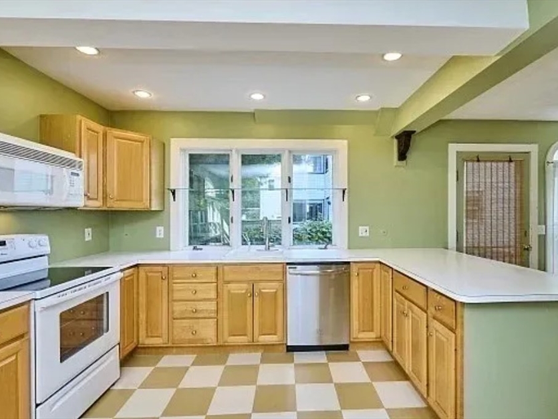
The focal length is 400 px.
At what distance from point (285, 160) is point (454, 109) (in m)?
1.76

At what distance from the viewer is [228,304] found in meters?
3.48

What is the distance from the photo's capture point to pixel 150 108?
395 cm

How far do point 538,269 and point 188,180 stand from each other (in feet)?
12.6

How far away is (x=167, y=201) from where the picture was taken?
13.4 ft

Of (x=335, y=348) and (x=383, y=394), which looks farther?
(x=335, y=348)

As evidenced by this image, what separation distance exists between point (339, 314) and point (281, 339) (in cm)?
56

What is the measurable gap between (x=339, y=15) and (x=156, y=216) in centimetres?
292

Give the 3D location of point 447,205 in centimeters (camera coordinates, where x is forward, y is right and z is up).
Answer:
(410, 178, 5)

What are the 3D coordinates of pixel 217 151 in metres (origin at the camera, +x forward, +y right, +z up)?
(4.15, -0.64, 0.60)

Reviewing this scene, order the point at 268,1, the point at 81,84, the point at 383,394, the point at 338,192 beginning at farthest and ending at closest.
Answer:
the point at 338,192 → the point at 81,84 → the point at 383,394 → the point at 268,1

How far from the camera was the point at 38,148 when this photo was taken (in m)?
2.47

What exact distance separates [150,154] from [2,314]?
2178 mm

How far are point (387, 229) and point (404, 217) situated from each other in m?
0.23

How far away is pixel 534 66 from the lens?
8.65 ft

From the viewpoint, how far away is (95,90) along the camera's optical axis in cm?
335

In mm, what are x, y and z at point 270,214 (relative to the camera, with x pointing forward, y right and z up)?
(4172, -80, -53)

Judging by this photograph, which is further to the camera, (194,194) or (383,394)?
(194,194)

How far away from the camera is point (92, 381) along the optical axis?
2580 millimetres

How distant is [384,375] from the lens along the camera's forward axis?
9.77 ft

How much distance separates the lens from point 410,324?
2.72 m

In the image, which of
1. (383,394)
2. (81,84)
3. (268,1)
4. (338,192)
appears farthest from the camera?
(338,192)
